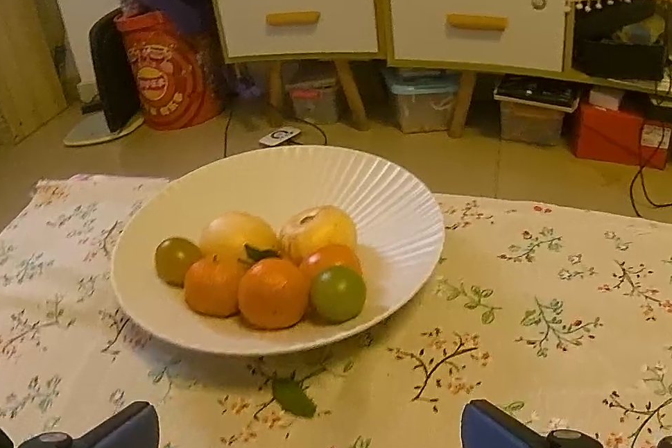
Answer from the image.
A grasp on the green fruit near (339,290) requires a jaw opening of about 2.8cm.
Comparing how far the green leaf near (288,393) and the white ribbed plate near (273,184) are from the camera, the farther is the white ribbed plate.
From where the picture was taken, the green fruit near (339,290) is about 25.6cm away.
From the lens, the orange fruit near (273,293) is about 26.3cm away.
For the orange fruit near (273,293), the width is 3.8cm.
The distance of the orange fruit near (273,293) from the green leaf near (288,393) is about 5.6cm.
